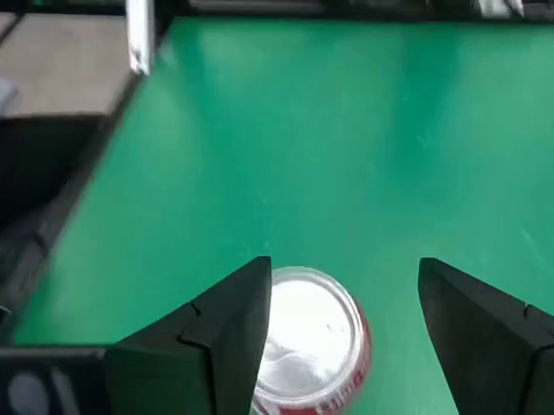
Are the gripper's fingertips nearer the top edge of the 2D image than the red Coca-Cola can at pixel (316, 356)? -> yes
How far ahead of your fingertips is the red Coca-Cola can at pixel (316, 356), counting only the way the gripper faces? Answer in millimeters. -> approximately 20 mm
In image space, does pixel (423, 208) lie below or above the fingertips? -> above
